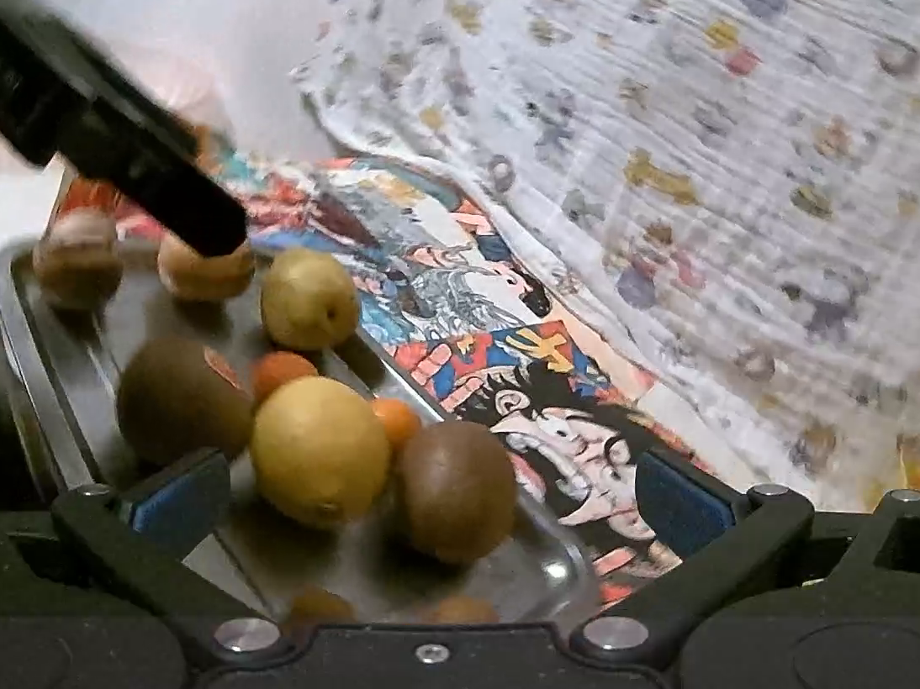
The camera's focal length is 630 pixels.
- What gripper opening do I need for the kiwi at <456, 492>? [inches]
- About 2.0 inches.
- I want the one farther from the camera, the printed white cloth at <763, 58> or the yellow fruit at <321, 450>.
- The printed white cloth.
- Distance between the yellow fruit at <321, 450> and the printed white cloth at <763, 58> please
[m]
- About 0.470 meters.
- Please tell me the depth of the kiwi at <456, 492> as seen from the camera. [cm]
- About 24.3 centimeters.
